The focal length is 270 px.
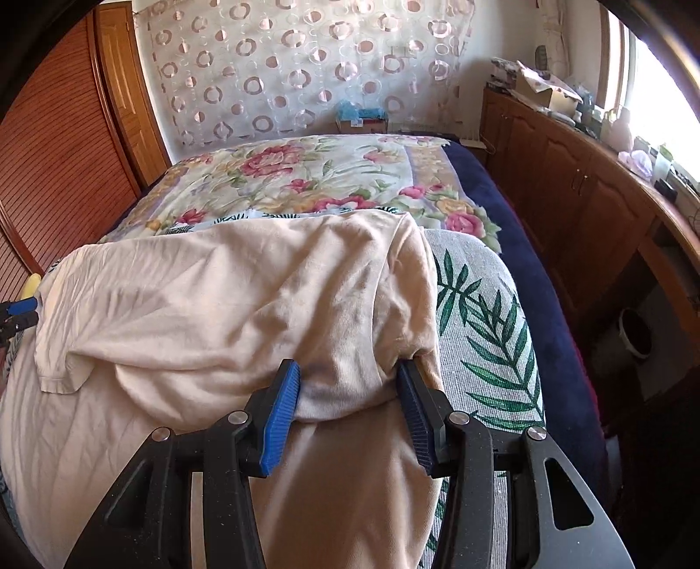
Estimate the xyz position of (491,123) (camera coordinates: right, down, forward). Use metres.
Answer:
(0.943, -1.158, 1.392)

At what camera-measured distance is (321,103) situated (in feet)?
5.231

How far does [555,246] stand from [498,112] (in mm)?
953

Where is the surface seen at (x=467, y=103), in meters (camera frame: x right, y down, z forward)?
(0.848, -1.387, 1.491)

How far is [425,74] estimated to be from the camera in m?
1.363

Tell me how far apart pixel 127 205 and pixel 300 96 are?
135.0 centimetres

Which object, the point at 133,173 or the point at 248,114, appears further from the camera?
the point at 248,114

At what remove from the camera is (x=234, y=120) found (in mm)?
1635

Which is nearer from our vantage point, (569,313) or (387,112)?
(569,313)

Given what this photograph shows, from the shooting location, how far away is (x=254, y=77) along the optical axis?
1.382 m

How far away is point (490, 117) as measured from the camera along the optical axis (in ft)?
4.505

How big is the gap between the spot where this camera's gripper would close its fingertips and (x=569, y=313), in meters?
1.300

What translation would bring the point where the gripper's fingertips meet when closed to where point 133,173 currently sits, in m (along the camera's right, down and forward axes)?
(-0.996, -0.610, 0.761)

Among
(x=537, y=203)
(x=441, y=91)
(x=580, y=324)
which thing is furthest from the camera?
(x=441, y=91)

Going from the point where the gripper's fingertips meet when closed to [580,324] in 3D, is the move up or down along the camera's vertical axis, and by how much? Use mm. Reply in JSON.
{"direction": "down", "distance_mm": 78}

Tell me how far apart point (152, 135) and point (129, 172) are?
0.265m

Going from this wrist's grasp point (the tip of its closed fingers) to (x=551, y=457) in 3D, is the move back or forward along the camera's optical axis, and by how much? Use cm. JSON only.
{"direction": "back", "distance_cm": 7.7}

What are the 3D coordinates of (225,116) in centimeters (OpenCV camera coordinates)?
(-92.5, -135.5, 159.8)

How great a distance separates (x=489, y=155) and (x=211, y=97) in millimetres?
2032

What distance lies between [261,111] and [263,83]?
227 millimetres

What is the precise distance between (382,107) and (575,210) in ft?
4.664

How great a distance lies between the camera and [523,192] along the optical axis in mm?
1224

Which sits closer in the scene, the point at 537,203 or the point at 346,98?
the point at 537,203

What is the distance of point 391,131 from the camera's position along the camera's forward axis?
5.666ft

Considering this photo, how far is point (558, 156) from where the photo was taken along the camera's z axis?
2.848 feet

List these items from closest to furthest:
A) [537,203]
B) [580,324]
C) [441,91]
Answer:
[580,324] → [537,203] → [441,91]

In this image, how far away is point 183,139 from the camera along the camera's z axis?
5.557 feet
